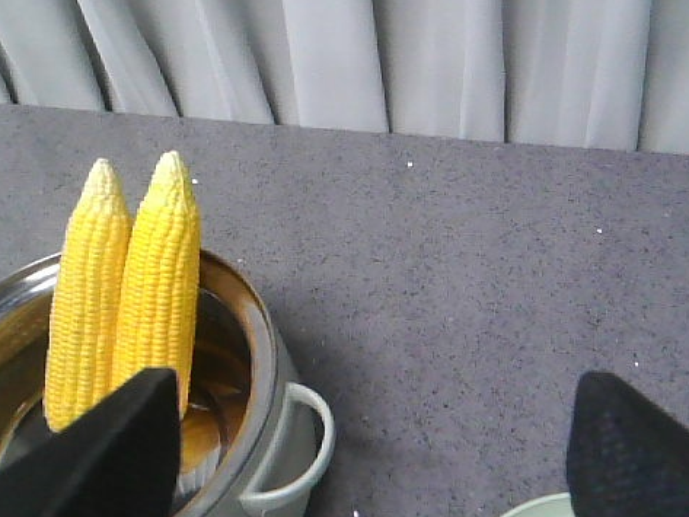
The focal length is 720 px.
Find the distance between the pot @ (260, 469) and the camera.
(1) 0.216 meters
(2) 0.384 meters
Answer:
(2) 0.384 meters
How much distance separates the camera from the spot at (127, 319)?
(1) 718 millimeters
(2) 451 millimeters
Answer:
(2) 451 millimeters
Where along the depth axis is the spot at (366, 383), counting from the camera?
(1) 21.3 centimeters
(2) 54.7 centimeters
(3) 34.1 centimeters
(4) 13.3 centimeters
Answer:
(2) 54.7 centimeters
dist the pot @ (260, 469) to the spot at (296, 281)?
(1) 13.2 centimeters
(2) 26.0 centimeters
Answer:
(2) 26.0 centimeters
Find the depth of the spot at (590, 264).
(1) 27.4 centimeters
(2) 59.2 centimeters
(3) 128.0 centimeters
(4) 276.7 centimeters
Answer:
(2) 59.2 centimeters
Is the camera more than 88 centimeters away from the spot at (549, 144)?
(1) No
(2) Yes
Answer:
(1) No
